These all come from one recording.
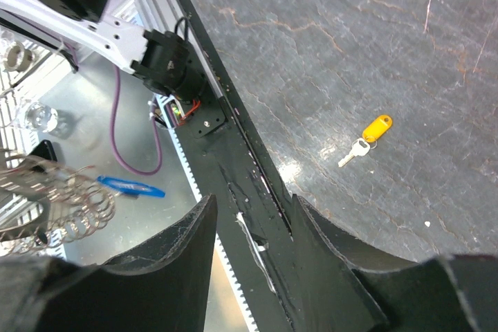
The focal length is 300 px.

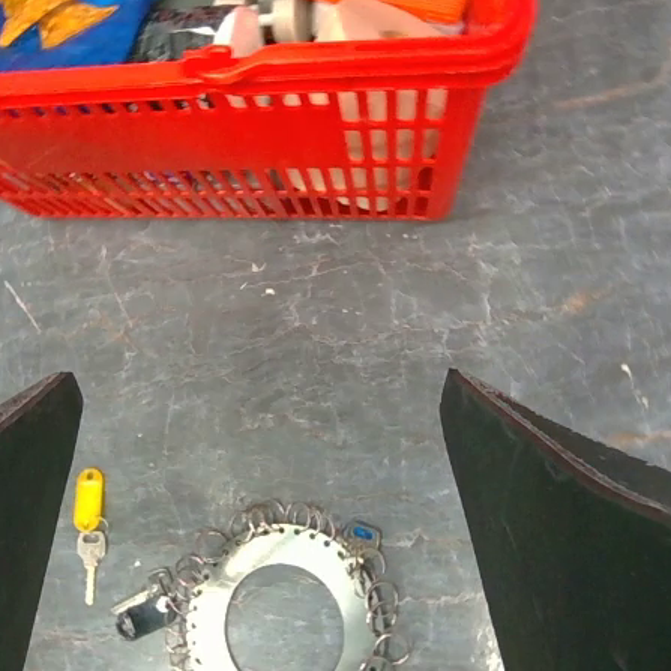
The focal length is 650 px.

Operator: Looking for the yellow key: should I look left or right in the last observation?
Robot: Left
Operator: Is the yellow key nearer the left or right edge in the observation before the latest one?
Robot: Right
